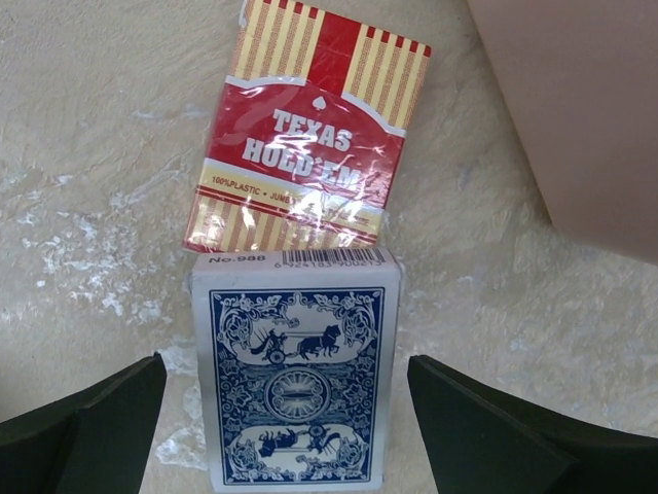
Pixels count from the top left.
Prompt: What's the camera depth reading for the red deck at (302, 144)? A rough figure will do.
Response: 15 cm

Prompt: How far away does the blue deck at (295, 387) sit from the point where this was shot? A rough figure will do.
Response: 15 cm

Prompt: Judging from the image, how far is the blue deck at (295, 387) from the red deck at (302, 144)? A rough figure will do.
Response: 8 cm

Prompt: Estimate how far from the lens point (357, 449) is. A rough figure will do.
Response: 16 cm

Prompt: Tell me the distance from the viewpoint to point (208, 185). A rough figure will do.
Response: 15 cm

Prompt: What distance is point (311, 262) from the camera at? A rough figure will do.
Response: 14 cm

